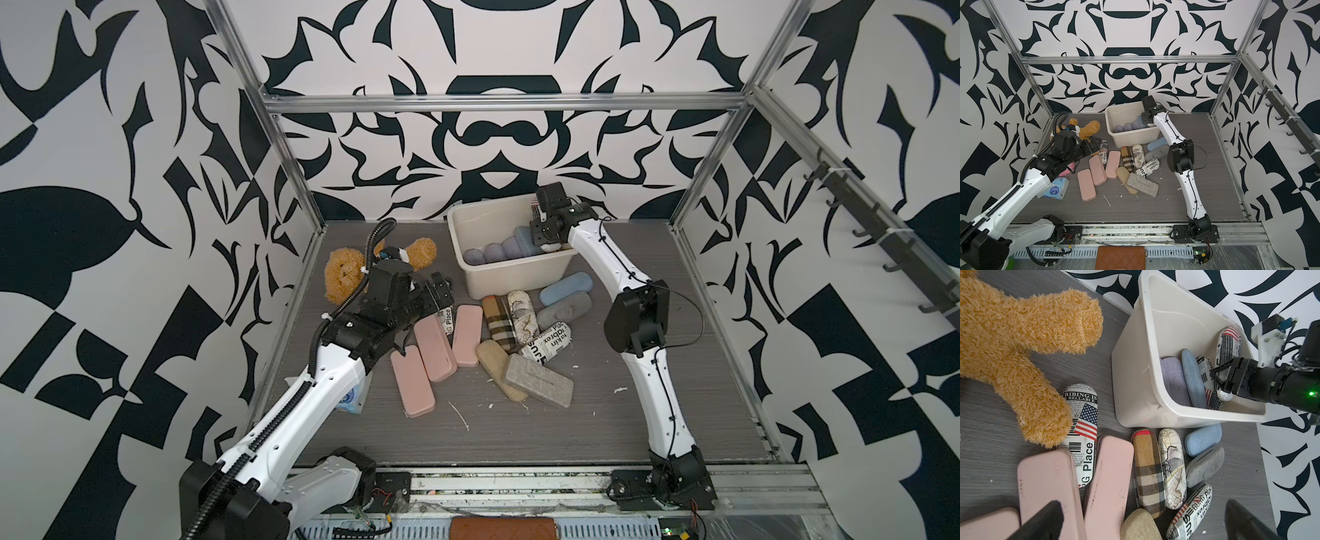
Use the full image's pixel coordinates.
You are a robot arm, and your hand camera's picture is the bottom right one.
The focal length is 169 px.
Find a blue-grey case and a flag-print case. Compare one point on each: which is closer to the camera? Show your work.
Blue-grey case: pixel (1192, 380), depth ≈ 37.6 cm
Flag-print case: pixel (1083, 432), depth ≈ 27.6 cm
Depths: 27.6 < 37.6
Closer: flag-print case
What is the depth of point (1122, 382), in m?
0.319
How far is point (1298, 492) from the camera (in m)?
0.626
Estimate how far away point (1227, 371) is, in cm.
36.1
